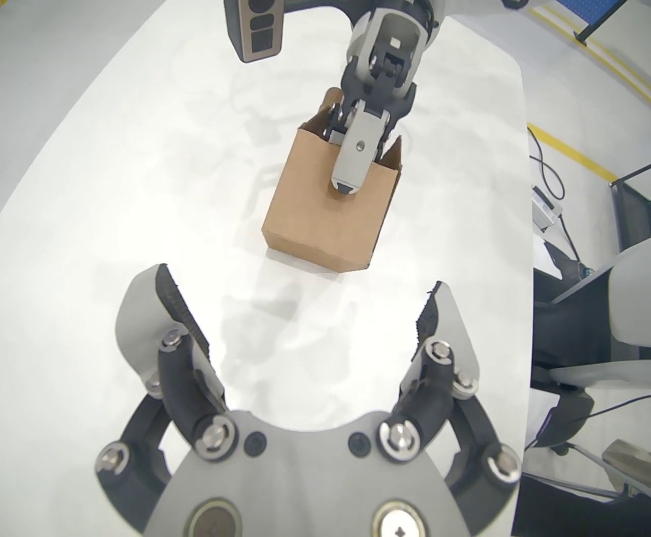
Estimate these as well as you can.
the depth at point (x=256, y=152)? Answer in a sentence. The camera depth at point (x=256, y=152) is 26.7 centimetres.
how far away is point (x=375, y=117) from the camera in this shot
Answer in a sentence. The z-distance from the camera to point (x=375, y=117) is 14.4 centimetres.
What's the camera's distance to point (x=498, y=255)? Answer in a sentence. Along the camera's viewing axis, point (x=498, y=255) is 31.5 centimetres out.
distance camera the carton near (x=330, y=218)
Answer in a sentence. The camera sees the carton near (x=330, y=218) at a depth of 18.1 centimetres.
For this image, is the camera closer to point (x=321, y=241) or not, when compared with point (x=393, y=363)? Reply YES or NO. YES.
